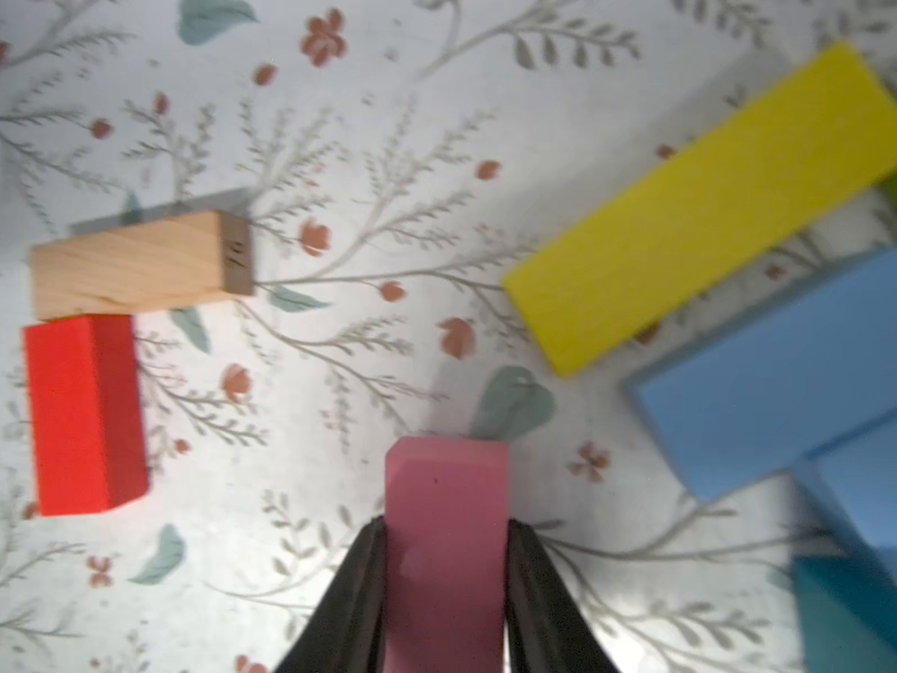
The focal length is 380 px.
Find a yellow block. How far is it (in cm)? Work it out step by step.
Position in the image: (824, 136)
Edge pixels: (675, 155), (744, 263)
Span in the image = √((744 - 675)² + (263 - 155)²) = 128 px
Actual span ≈ 2.8 cm
Distance = focal length × actual span / span in the image = 380 × 2.8 / 128 = 8.3 cm
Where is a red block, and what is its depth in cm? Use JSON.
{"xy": [81, 351], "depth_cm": 12.3}
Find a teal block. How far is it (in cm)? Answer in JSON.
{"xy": [869, 629], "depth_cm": 7.7}
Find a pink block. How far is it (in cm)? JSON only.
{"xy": [447, 478], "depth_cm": 8.6}
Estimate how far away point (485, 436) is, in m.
0.11
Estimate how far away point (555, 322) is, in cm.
9.4
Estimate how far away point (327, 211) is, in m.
0.12
